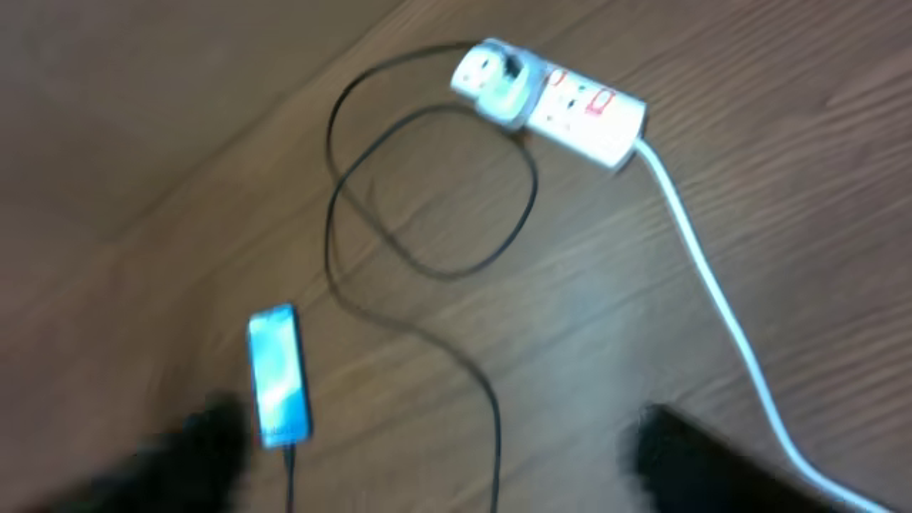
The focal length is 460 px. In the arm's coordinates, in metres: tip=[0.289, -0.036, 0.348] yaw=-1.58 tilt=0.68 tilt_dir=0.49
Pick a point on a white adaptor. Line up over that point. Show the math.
White adaptor: pixel (527, 93)
Going straight down, the gripper lands at: (596, 350)
Error right in the image ≈ -0.048 m
Error up in the image ≈ 0.240 m
Image right, in the arm's axes = (cos(yaw), sin(yaw)) = (cos(-1.58), sin(-1.58)) = (-0.009, -1.000)
Image up, in the arm's axes = (-sin(yaw), cos(yaw)) = (1.000, -0.009)
Move = error right · image right + error up · image up = -0.048 · (-0.009, -1.000) + 0.240 · (1.000, -0.009) = (0.240, 0.046) m
New position = tip + move = (0.289, -0.036) + (0.240, 0.046) = (0.529, 0.010) m
Distance to move = √(0.240² + 0.046²) = 0.244 m
Lined up before moving (within 0.02 m)? 0.244 ≥ 0.02, so no
